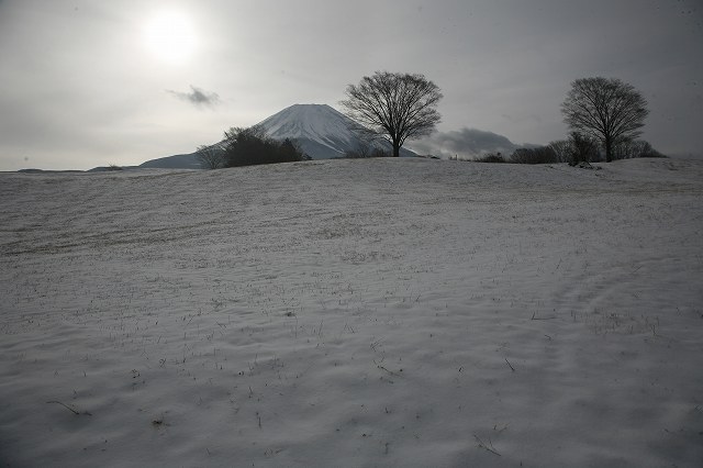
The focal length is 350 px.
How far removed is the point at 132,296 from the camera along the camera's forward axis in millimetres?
10172

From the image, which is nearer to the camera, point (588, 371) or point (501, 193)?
point (588, 371)

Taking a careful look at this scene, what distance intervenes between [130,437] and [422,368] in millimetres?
4019

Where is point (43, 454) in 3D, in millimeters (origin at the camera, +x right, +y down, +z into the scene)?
(-3561, 2545, 4023)

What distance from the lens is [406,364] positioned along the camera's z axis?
18.3ft

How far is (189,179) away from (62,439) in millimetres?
36389

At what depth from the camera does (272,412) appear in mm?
4656

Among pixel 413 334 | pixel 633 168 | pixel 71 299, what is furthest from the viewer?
pixel 633 168

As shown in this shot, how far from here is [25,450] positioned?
4066 mm

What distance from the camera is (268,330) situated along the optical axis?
727 centimetres

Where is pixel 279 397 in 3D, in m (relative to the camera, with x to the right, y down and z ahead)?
(-1.02, 2.32, 4.96)

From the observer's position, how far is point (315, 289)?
396 inches

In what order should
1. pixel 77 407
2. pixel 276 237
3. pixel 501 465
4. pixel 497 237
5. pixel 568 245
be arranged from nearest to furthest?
1. pixel 501 465
2. pixel 77 407
3. pixel 568 245
4. pixel 497 237
5. pixel 276 237

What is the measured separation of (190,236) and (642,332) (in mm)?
19489

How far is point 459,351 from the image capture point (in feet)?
19.5

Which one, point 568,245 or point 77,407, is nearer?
point 77,407

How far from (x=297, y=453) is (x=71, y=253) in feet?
59.3

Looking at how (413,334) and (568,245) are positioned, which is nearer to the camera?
(413,334)

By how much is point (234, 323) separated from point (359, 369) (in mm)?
3473

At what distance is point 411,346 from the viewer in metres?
6.15

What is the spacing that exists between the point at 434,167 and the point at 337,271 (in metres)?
31.1

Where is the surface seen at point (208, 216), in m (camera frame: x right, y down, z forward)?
(-10.13, -1.20, 24.59)

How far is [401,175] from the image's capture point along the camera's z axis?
37062 mm
